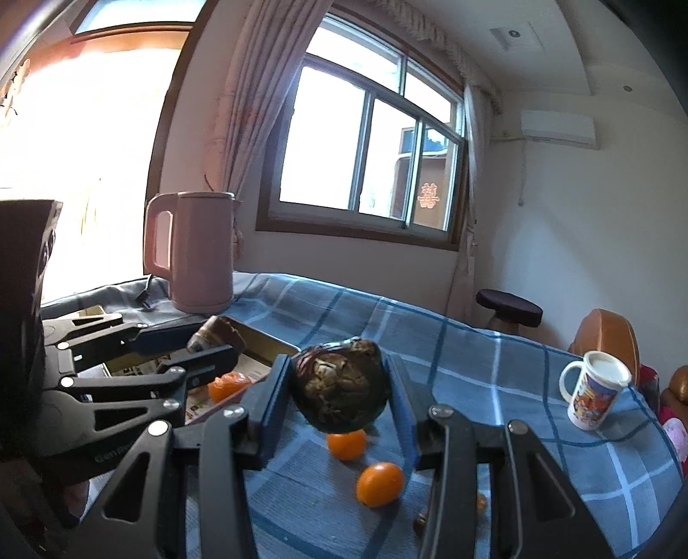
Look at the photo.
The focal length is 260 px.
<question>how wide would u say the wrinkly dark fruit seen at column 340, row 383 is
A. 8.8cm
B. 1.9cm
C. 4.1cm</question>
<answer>C</answer>
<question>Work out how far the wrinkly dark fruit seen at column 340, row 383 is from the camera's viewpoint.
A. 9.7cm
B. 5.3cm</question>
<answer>A</answer>
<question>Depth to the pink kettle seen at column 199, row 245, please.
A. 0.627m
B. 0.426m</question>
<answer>B</answer>
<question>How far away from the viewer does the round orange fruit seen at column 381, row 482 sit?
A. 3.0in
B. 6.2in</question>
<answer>B</answer>
